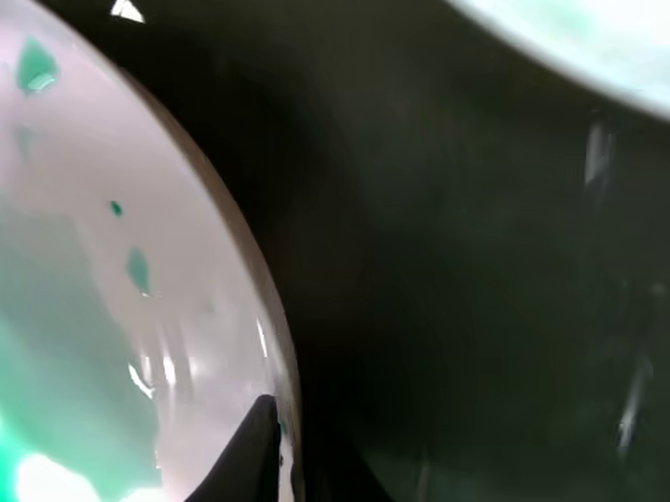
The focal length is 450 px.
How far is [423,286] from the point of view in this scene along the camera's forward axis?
0.088m

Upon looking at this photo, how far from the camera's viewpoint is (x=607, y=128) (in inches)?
2.91

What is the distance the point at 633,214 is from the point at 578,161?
1.2 cm

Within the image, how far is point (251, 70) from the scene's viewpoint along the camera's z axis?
0.089 meters

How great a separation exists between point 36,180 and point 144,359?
5.5 centimetres

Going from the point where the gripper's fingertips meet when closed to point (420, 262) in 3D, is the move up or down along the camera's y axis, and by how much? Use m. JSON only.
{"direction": "up", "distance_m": 0.032}

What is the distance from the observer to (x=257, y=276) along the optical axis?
3.87 inches

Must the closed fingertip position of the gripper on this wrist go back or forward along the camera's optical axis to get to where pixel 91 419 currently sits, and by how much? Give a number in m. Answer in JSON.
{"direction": "forward", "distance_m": 0.032}

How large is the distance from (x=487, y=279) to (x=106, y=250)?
90 millimetres

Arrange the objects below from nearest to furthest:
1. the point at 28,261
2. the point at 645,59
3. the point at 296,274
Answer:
the point at 645,59 < the point at 296,274 < the point at 28,261

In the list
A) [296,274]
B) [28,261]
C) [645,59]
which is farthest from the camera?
[28,261]

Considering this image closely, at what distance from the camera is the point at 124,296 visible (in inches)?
4.44

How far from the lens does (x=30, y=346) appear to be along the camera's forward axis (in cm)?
12.8

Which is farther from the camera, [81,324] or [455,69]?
[81,324]

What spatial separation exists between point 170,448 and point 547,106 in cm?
11.8

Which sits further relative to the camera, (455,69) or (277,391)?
(277,391)

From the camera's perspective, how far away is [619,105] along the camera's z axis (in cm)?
7.3

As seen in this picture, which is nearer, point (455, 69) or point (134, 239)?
point (455, 69)

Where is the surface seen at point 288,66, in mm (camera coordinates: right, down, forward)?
(-9, -36, 86)

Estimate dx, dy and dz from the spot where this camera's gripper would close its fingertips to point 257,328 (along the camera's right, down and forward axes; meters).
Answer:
(-0.008, -0.017, 0.007)

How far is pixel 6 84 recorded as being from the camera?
105 mm

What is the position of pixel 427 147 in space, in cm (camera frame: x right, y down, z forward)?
(1.6, -1.8, 8.2)

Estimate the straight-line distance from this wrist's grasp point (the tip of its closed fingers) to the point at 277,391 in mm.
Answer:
6

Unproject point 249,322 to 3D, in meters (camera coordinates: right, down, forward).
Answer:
(-0.020, 0.016, 0.102)

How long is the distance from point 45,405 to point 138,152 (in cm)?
8.8

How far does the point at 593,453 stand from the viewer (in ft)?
0.284

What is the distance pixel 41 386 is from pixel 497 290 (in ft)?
0.432
